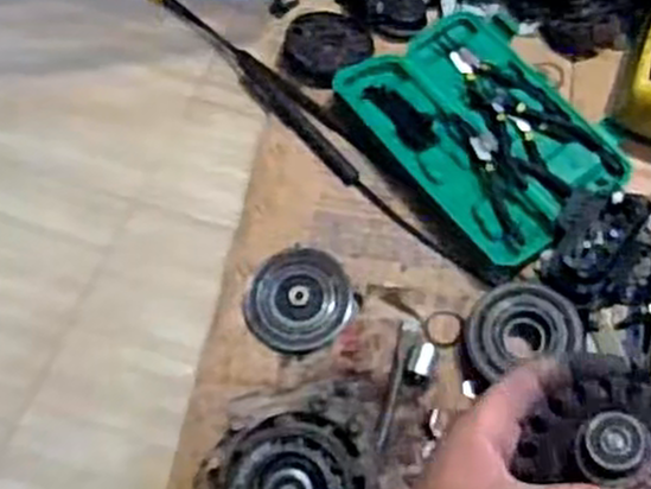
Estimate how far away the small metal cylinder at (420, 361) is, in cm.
94.4
